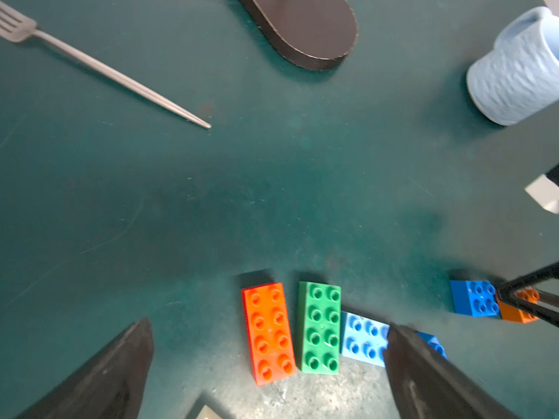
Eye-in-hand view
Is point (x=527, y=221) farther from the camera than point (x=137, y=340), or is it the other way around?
Point (x=527, y=221) is further.
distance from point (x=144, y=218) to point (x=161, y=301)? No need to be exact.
Estimated: 6 centimetres.
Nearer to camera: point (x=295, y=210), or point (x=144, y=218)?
point (x=144, y=218)
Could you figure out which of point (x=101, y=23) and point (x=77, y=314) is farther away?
I'd go with point (x=101, y=23).
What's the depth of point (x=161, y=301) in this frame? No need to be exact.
It's about 19 centimetres away.
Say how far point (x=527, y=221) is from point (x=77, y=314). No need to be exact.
Roughly 50 centimetres in a straight line.
